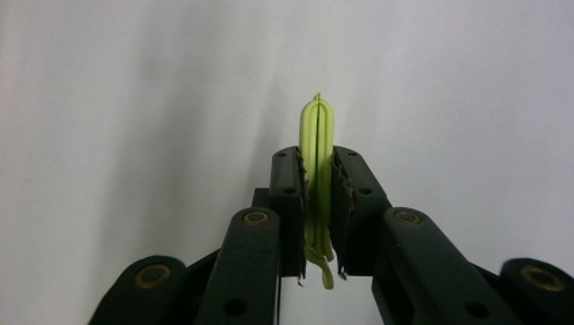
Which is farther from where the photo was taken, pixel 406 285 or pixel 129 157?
pixel 129 157

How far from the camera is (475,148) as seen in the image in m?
0.161

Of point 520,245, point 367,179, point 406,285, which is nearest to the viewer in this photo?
point 406,285

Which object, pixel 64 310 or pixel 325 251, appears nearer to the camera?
pixel 325 251

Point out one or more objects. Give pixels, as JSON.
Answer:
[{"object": "thin green clip", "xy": [316, 168]}]

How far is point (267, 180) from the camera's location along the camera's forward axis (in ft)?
0.535

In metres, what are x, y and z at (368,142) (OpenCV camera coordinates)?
(0.045, -0.011, 0.163)

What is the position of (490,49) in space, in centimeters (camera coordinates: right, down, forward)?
(11.3, -6.3, 16.2)

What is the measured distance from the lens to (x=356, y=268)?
7.9cm

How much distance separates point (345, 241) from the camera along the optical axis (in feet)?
0.253

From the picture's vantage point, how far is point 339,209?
0.280ft

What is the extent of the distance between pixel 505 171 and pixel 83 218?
23.7 centimetres

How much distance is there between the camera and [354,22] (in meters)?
0.164

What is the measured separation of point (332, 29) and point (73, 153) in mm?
162

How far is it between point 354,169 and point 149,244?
0.130 m

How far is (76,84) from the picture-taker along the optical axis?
16.7 cm

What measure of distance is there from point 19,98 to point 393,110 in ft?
0.696

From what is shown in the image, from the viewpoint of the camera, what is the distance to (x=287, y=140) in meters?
0.164
